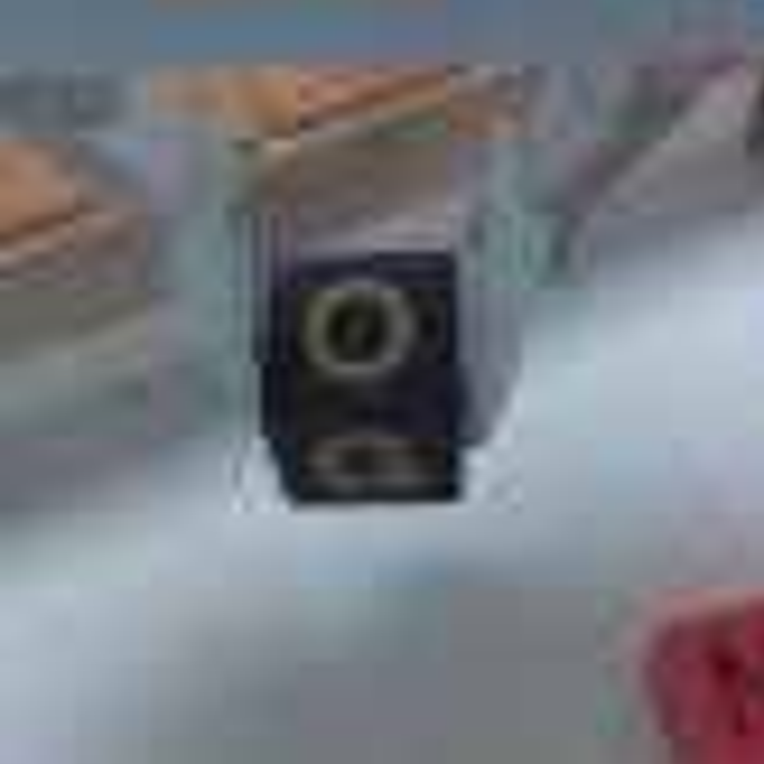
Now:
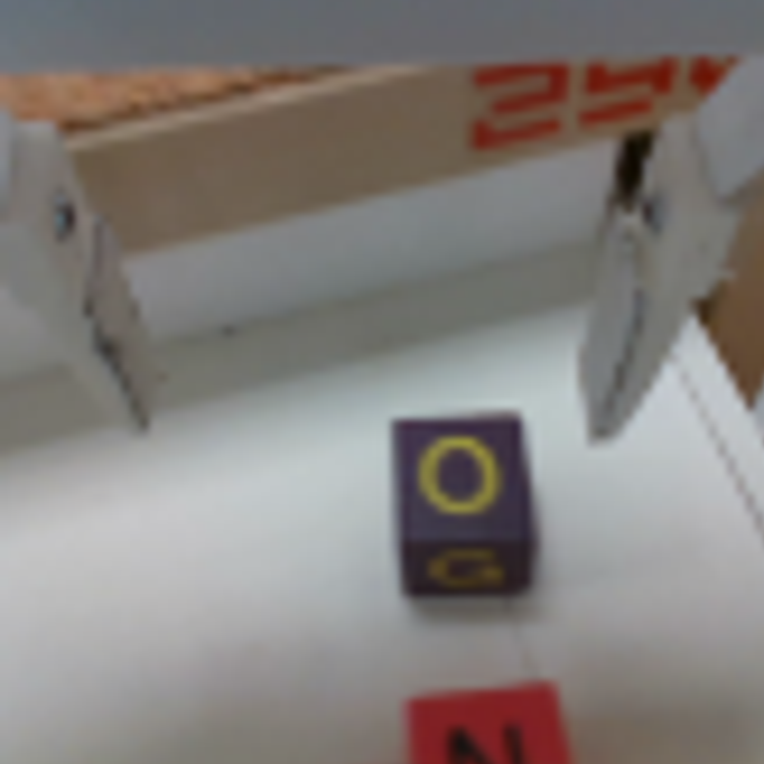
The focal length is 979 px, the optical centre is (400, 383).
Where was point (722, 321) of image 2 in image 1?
out of view
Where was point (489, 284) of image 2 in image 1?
[637, 215]
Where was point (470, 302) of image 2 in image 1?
[622, 236]
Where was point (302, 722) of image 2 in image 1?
[542, 653]
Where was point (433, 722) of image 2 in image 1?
[695, 643]
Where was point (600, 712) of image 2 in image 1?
out of view
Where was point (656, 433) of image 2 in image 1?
out of view
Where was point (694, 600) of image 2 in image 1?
out of view
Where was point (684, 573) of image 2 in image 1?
out of view
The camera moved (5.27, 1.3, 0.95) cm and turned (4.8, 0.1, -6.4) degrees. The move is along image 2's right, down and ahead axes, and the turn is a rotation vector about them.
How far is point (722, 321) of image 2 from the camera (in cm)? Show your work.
Match in image 1: out of view, so can't triangulate
Estimated depth ≈ 33.1 cm
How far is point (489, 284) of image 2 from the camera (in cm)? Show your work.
Match in image 1: (637, 215)
Lens distortion: small
Corrected for the turn = (637, 215) rotated by (-4.8, -0.1, 6.4) degrees = (645, 325)
Shift in x = 645 − 489 = 156 px
Pixels from centre = 645 − 400 = 245 px
Depth = (focal length × move right − pixels from centre × move ahead) ÷ shift = (979 × 5.27 − 245 × 0.95) ÷ 156 = (5159.33 − 232.75) ÷ 156 = 4926.58 ÷ 156 = 31.6 cm
